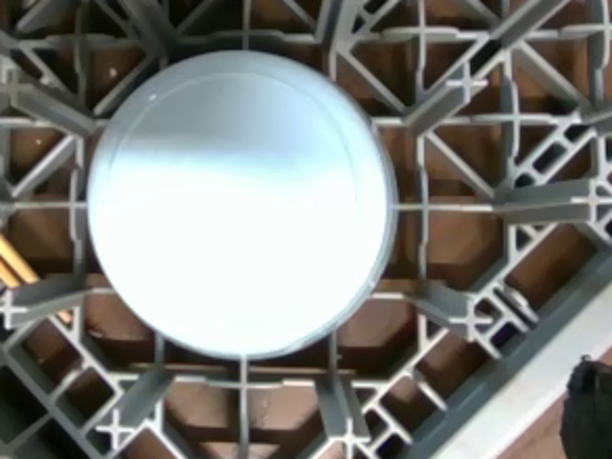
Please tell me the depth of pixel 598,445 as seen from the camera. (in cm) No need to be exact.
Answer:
9 cm
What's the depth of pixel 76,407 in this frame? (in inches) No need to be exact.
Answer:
12 in
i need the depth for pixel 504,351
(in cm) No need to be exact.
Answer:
31 cm
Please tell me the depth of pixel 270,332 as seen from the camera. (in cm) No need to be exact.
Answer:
23 cm
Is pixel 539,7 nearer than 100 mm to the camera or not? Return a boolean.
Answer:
false
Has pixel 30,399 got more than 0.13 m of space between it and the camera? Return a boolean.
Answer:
true
